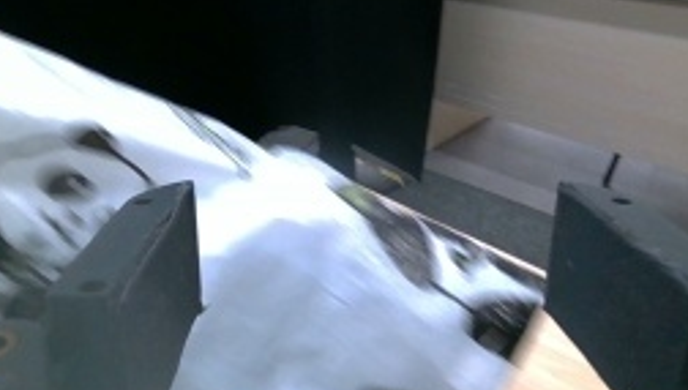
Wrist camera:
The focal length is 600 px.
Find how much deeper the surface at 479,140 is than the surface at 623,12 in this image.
The difference in camera distance, the surface at 479,140 minus the surface at 623,12, is 0.79 m.
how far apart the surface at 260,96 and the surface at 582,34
The surface at 260,96 and the surface at 582,34 are 0.94 m apart.
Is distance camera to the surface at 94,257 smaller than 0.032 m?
no
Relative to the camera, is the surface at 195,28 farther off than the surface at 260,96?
no
